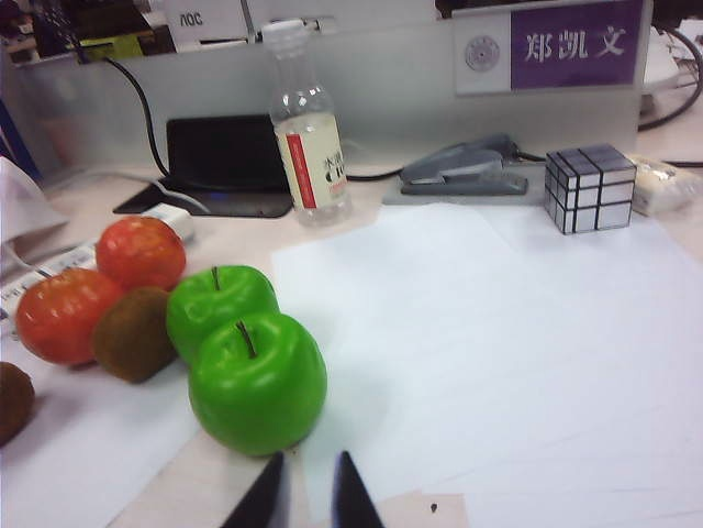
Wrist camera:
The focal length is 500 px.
- Compare the depth of point (304, 219) and point (468, 413). Which is farther?
= point (304, 219)
- For this image, determine the depth of point (545, 286). Use centimeters. A rough figure will do.
= 40
- Would you say point (170, 503) or point (294, 81) is farther from the camera?
= point (294, 81)
- Depth to point (275, 197), please. Use centimeters. A rough figure will do.
= 64
- Depth reading at point (436, 66) in centimeters? A rough figure will do.
= 56
- What's the 3D distance point (170, 503) to point (275, 197) in centimeters? A rough figure will do.
= 41
- Please estimate how far point (545, 286) lies from point (294, 81). Use centimeters. A rough figure will do.
= 29
